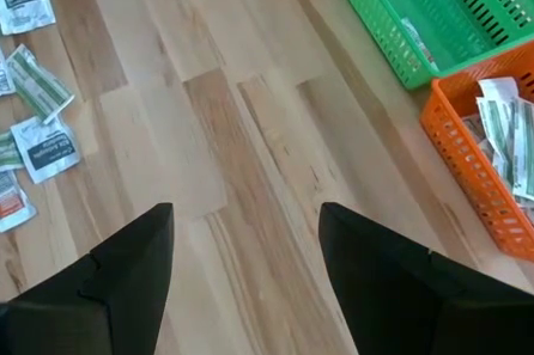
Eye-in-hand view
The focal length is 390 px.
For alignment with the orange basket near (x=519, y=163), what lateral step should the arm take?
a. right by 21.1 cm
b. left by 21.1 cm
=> a.
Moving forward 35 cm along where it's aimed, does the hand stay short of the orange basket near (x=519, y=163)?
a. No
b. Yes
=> a.
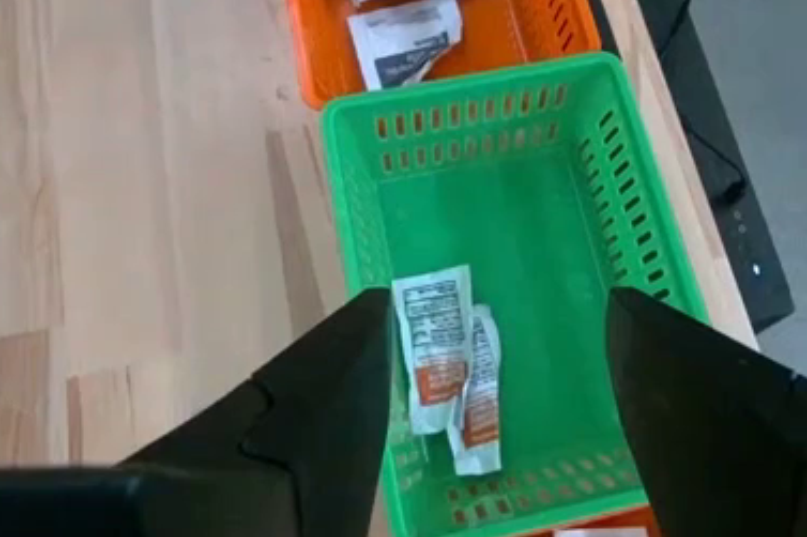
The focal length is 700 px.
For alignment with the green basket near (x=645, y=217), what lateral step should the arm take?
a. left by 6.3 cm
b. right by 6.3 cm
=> b.
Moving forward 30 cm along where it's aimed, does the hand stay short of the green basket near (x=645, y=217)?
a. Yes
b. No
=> b.
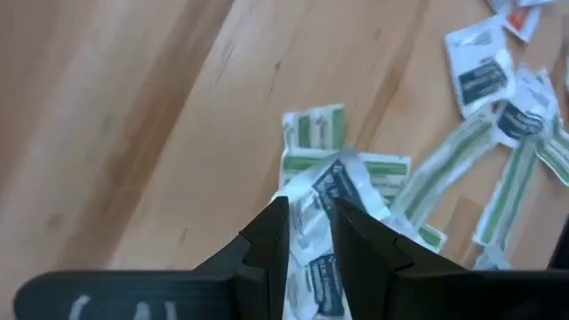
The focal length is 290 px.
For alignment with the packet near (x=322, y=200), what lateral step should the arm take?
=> Right by 0.8 cm.
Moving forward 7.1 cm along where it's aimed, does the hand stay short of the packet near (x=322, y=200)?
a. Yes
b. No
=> b.
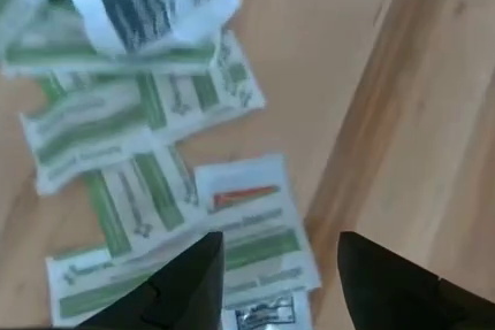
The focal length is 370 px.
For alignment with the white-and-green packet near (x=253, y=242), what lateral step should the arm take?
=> Left by 1.0 cm.
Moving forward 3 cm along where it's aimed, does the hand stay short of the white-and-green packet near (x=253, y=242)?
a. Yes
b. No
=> b.
